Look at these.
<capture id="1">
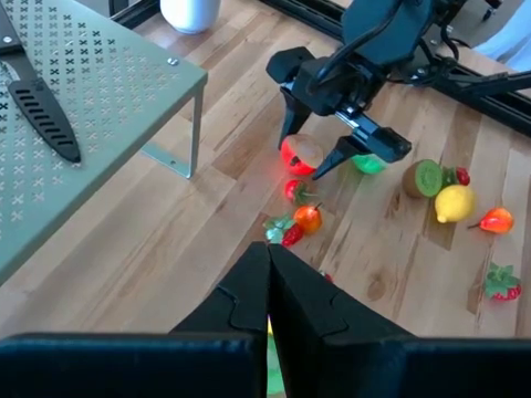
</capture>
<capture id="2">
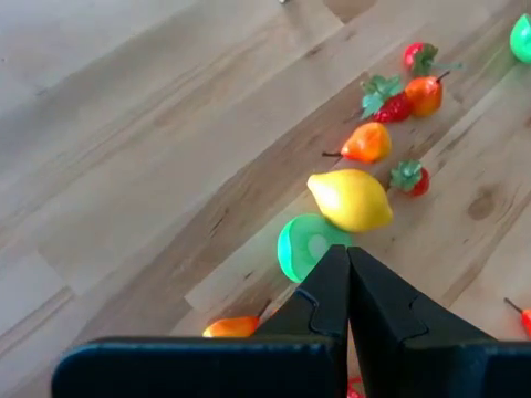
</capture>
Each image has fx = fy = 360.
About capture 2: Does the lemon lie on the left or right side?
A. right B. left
A
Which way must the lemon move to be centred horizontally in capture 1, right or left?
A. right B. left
B
